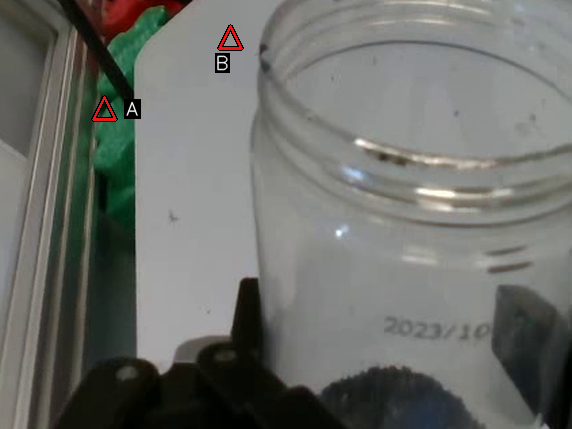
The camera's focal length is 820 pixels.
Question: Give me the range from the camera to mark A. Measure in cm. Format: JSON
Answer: {"estimate_cm": 98.7}

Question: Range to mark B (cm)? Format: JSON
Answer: {"estimate_cm": 71.2}

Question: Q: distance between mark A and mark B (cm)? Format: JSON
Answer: {"estimate_cm": 32.6}

